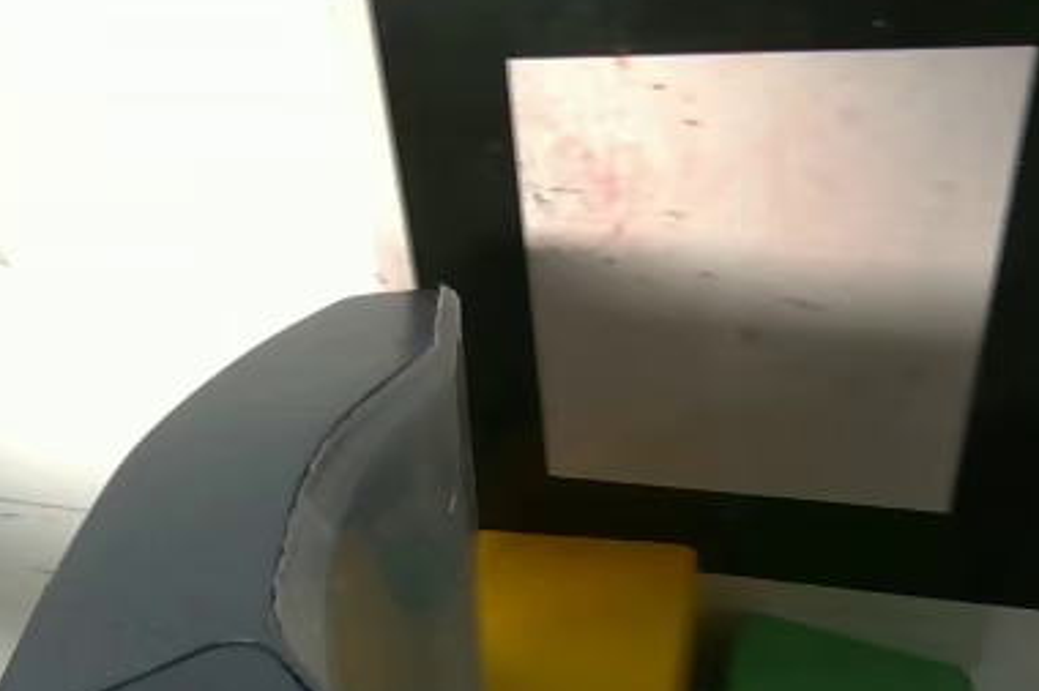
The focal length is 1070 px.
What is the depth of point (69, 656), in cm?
7.7
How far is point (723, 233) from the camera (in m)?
0.143
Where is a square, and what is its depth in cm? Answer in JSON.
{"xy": [764, 233], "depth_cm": 14.2}
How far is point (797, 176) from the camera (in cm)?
13.6
